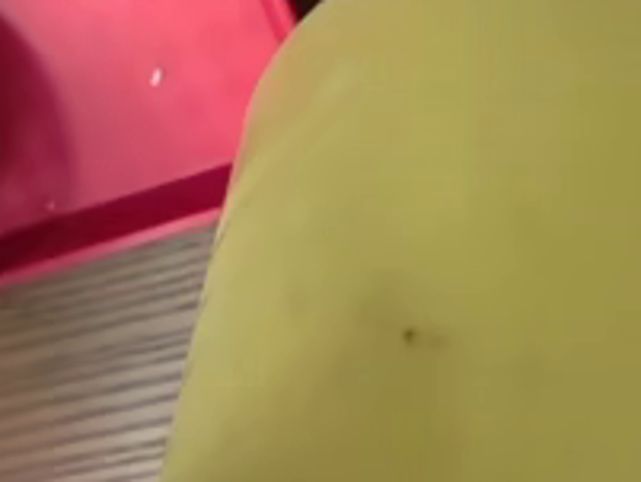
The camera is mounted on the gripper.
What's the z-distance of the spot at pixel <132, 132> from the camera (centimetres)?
36.8 centimeters
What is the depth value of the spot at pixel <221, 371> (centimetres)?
8.2 centimeters
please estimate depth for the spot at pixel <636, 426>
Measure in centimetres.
6.4 centimeters
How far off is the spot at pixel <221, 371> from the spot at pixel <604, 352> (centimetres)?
3.0 centimeters
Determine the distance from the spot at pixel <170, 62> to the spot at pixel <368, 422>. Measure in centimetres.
29.5 centimeters
